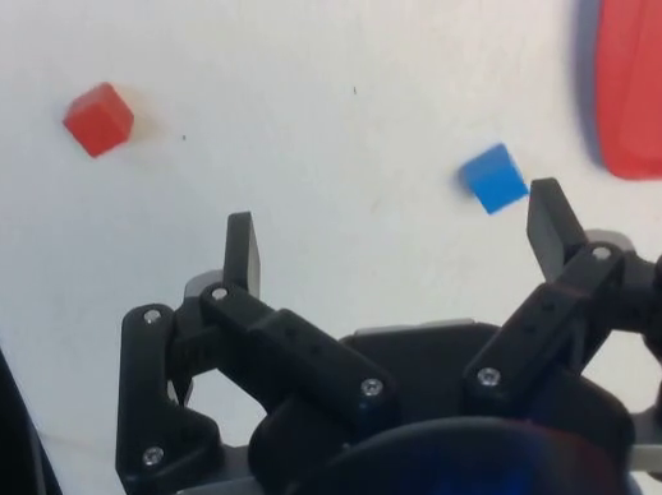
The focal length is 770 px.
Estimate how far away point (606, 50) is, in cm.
43.8
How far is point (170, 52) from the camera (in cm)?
47.4
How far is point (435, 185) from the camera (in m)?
0.529
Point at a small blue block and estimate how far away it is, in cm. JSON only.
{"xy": [491, 175], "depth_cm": 49.8}
